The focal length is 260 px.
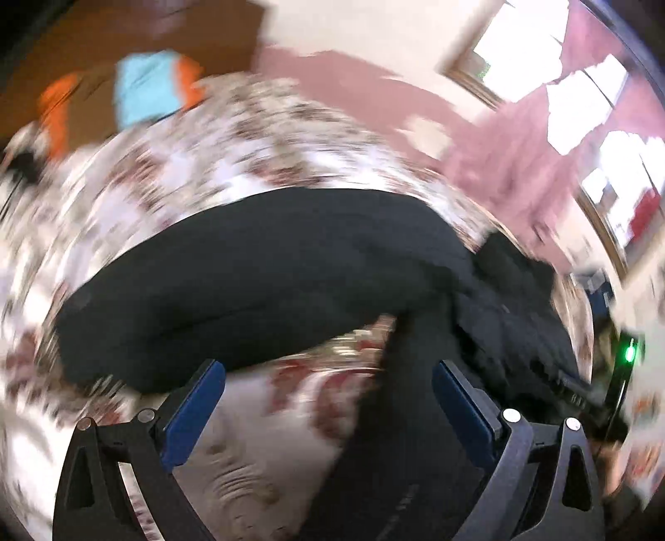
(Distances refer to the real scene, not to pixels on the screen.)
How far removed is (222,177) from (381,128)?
98.0cm

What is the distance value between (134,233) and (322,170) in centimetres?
26.8

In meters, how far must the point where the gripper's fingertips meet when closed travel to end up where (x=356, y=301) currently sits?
0.077

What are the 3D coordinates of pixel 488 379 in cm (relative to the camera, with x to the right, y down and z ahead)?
(16.5, 9.2, 21.5)

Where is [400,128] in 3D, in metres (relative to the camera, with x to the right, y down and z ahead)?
(0.343, -0.744, 1.001)

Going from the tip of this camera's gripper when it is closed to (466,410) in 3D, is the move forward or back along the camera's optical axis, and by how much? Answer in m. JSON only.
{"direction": "back", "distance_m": 0.057}

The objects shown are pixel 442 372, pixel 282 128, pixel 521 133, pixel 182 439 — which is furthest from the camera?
pixel 521 133

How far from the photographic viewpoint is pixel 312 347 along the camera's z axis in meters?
0.176

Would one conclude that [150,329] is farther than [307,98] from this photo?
No

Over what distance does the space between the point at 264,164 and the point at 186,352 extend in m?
0.367

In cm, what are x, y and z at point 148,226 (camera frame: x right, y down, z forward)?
(-19.6, -6.9, 23.0)

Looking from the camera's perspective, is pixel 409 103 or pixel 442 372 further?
pixel 409 103

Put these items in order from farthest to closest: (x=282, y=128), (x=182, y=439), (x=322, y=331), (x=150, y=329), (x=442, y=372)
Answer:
(x=282, y=128) → (x=322, y=331) → (x=150, y=329) → (x=442, y=372) → (x=182, y=439)

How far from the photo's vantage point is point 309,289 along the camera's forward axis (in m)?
0.181

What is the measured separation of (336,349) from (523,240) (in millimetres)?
1286

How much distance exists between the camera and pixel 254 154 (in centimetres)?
43.7

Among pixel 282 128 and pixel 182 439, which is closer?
pixel 182 439

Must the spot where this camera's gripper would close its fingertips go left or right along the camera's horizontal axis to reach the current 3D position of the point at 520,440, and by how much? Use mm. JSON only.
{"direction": "right", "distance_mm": 57}

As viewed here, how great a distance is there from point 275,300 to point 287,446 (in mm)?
92

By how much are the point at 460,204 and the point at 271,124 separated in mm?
661

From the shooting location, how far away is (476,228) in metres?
0.751

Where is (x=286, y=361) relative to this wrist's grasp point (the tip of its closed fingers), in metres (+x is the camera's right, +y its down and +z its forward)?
(-0.026, 0.012, 0.032)

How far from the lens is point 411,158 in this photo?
82.6cm

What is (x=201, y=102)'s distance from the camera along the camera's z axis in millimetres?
539

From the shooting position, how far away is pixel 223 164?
1.304 feet

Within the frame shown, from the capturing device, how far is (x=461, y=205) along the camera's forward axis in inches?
30.29

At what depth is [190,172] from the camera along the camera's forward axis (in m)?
0.340
